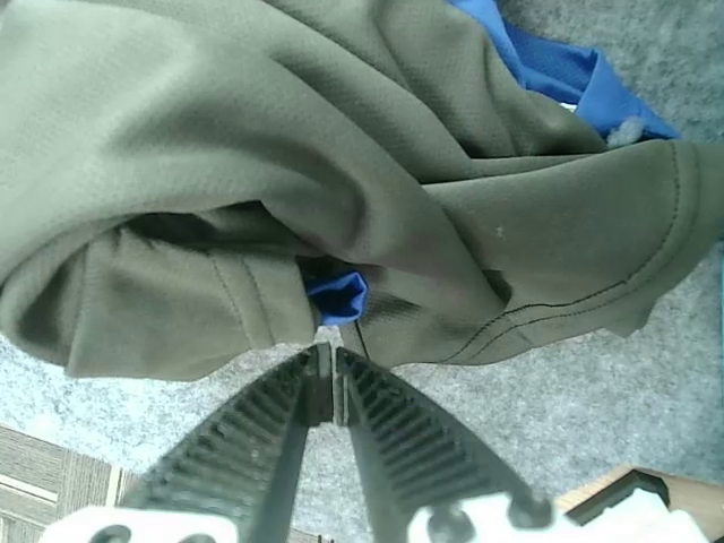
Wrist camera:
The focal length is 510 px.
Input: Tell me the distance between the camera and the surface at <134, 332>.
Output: 12.1 cm
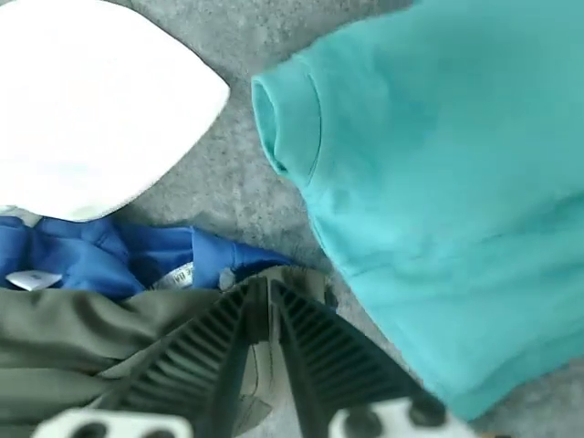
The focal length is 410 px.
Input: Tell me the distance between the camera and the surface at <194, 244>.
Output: 19.8 cm
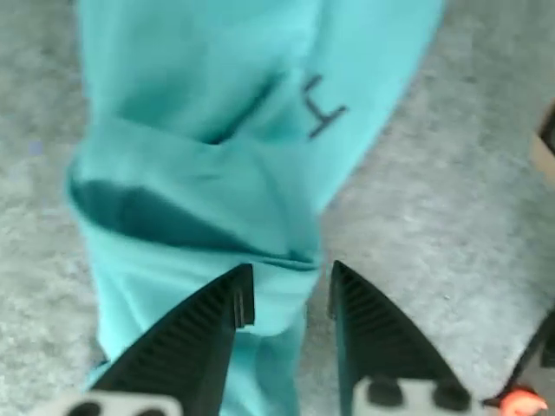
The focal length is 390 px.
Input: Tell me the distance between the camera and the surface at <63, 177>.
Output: 15.7 cm
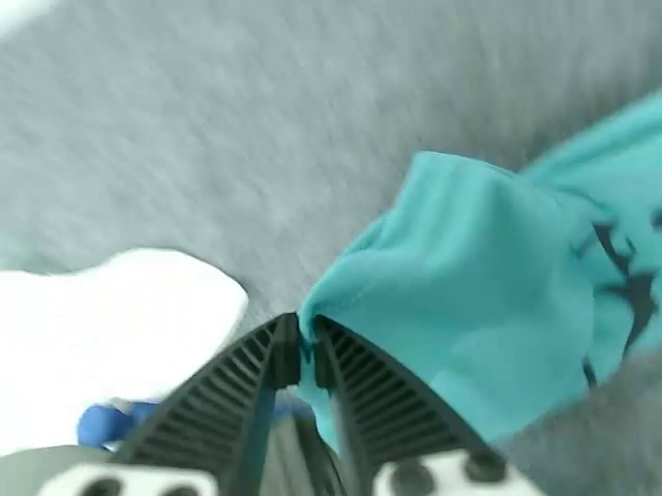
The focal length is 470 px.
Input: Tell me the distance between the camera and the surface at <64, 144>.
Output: 36.9 cm
